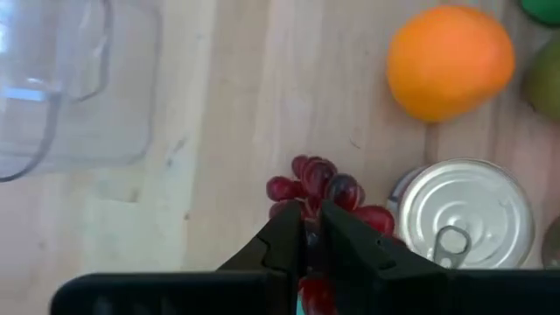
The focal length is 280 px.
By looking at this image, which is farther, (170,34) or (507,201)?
(170,34)

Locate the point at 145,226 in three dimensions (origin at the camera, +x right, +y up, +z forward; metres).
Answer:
(-0.118, -0.057, 0.244)

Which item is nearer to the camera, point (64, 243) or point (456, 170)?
point (456, 170)

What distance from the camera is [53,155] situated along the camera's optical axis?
0.25 m

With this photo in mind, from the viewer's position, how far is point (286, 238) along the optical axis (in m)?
0.07

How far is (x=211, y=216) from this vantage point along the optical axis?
23.9cm

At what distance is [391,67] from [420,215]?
0.10 metres

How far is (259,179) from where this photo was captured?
0.23m

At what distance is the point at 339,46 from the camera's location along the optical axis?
9.04 inches

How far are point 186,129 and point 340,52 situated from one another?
143 mm

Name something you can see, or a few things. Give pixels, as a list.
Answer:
- grapes (305, 171)

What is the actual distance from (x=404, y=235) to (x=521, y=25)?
0.617ft

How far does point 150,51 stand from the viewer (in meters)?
0.24

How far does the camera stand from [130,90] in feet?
0.81

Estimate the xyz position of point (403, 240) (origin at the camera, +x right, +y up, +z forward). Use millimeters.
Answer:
(81, -53, 188)

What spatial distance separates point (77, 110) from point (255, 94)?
0.16 metres

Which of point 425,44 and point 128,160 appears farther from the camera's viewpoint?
point 128,160

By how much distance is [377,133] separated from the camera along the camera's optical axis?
0.743 ft
